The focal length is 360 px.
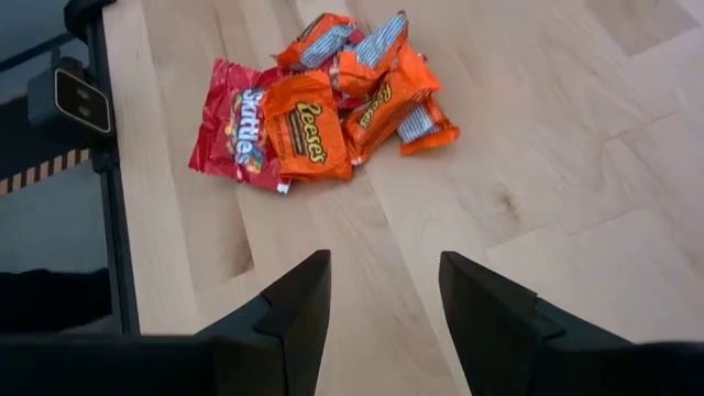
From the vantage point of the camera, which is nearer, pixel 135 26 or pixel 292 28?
pixel 292 28

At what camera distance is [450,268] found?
95 millimetres

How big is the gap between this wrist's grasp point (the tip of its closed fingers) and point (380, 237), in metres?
0.125

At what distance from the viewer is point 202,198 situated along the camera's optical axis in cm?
26.9

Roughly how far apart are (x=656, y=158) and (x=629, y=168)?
0.016 m

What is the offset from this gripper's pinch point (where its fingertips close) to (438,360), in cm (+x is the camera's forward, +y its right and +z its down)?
(9.7, 3.8, 7.5)

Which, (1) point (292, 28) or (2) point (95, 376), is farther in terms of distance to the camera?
(1) point (292, 28)

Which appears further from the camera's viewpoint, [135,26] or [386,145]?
[135,26]

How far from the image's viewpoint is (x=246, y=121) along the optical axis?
0.252 metres

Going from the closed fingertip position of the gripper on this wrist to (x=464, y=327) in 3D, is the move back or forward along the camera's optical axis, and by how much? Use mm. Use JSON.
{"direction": "back", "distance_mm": 23}

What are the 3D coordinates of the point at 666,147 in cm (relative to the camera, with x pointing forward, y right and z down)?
(21.4, 18.9, -3.2)

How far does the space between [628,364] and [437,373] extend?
0.182 m

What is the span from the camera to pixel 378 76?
0.785 feet

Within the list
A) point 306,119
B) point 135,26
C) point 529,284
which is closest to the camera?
point 529,284

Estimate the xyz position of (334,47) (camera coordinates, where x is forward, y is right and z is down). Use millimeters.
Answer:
(269, -16, -116)

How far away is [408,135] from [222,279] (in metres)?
0.163

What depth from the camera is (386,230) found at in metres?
0.234

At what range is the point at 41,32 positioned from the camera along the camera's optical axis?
65.12 inches

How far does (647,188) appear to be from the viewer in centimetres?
21.0

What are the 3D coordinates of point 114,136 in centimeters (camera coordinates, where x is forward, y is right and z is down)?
(29.9, -20.5, -5.4)

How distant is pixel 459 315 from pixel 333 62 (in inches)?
8.95

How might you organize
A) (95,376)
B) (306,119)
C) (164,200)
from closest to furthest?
1. (95,376)
2. (306,119)
3. (164,200)

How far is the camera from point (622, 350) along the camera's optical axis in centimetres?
4.3

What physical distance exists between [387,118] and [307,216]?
0.283ft

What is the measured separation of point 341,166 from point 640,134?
190 millimetres

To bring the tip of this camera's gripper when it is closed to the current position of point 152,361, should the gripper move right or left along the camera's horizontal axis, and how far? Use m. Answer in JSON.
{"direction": "left", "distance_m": 0.030}

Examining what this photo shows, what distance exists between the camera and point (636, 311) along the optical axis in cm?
19.3
